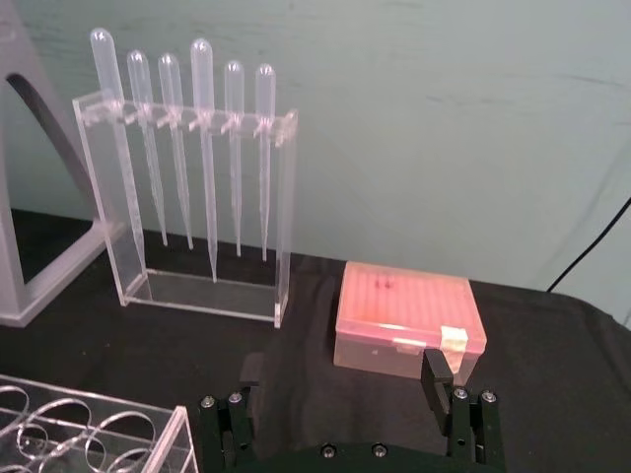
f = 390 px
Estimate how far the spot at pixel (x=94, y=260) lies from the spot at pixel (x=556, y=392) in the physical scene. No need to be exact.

469 mm

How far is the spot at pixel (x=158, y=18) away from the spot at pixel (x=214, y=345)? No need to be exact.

554 mm

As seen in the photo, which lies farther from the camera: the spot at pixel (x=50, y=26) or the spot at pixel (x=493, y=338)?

the spot at pixel (x=50, y=26)

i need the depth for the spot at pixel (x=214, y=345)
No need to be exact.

338 mm

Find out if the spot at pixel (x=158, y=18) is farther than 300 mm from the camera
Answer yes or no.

yes

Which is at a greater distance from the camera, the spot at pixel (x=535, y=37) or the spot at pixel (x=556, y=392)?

the spot at pixel (x=535, y=37)

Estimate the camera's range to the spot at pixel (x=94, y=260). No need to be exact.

421 mm

